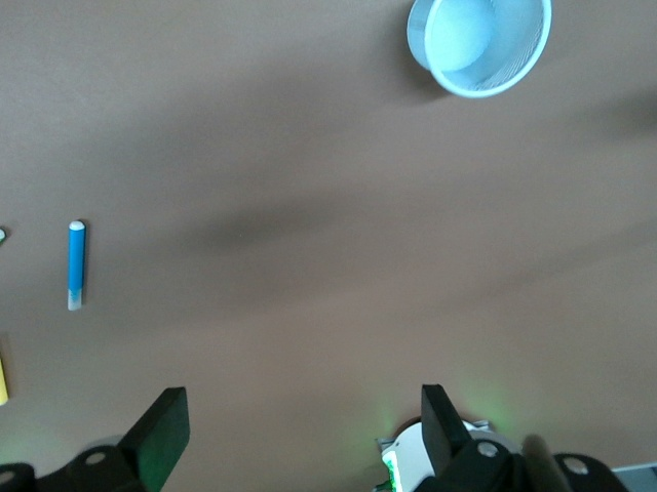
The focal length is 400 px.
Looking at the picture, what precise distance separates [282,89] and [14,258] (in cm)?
40.1

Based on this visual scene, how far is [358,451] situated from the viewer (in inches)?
27.14

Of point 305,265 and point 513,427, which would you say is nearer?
point 305,265

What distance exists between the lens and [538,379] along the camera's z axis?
1.968ft

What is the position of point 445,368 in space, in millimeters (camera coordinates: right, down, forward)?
(169, 180, 588)

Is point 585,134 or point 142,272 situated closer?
point 585,134

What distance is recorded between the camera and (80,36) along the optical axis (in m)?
0.371

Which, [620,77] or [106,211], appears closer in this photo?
[620,77]

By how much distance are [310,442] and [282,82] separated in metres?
0.573

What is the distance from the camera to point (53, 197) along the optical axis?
0.452 meters

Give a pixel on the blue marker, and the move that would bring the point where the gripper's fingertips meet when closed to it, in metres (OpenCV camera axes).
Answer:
(77, 264), offset (-0.301, -0.038, 0.320)

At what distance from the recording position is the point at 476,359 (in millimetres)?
579

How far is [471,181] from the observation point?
1.454 feet

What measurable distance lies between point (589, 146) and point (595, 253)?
0.144 metres

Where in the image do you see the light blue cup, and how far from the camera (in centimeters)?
[478,41], 36.6 centimeters

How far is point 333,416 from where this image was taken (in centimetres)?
64.3

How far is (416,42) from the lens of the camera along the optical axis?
32.6 centimetres

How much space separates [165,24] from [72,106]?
0.132 meters

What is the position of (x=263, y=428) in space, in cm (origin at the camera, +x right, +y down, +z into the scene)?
(-11.3, 30.3, 65.9)
